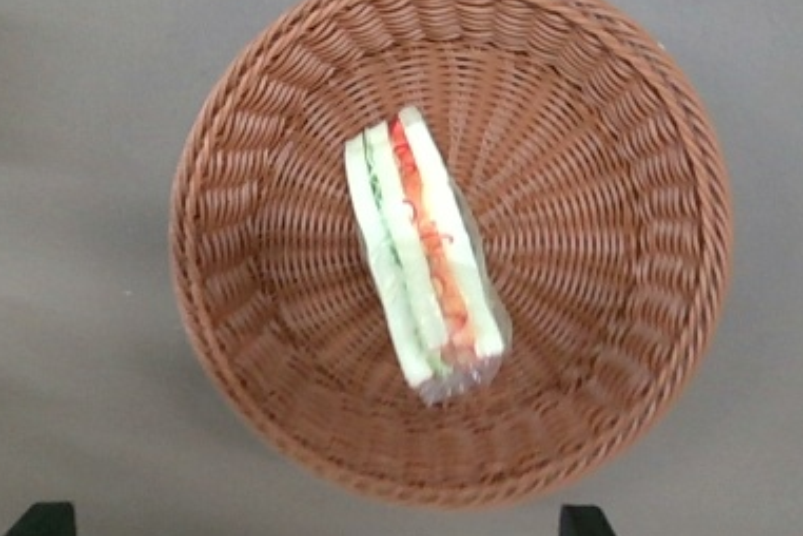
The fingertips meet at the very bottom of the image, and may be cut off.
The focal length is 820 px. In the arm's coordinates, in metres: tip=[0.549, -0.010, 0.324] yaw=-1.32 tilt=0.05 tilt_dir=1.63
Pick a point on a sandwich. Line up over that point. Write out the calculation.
Sandwich: pixel (422, 254)
Where the gripper would land: (381, 289)
Gap right in the picture ≈ 0.019 m
Gap up in the picture ≈ 0.016 m
Picture right, in the arm's axes = (cos(yaw), sin(yaw)) = (cos(-1.32), sin(-1.32)) = (0.248, -0.969)
Picture up, in the arm's axes = (-sin(yaw), cos(yaw)) = (0.969, 0.248)
Move = gap right × picture right + gap up × picture up = 0.019 × (0.248, -0.969) + 0.016 × (0.969, 0.248) = (0.020, -0.014) m
Target = tip + move = (0.549, -0.010) + (0.020, -0.014) = (0.569, -0.024) m
Distance to move = √(0.020² + (-0.014)²) = 0.024 m
Already lined up (within 0.02 m)? 0.024 ≥ 0.02, so no
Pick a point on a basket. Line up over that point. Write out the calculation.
Basket: pixel (612, 117)
Where the gripper would land: (381, 289)
Gap right in the picture ≈ 0.124 m
Gap up in the picture ≈ 0.080 m
Picture right, in the arm's axes = (cos(yaw), sin(yaw)) = (cos(-1.32), sin(-1.32)) = (0.248, -0.969)
Picture up, in the arm's axes = (-sin(yaw), cos(yaw)) = (0.969, 0.248)
Move = gap right × picture right + gap up × picture up = 0.124 × (0.248, -0.969) + 0.080 × (0.969, 0.248) = (0.108, -0.100) m
Target = tip + move = (0.549, -0.010) + (0.108, -0.100) = (0.657, -0.110) m
Distance to move = √(0.108² + (-0.100)²) = 0.147 m
Already lined up (within 0.02 m)? 0.147 ≥ 0.02, so no
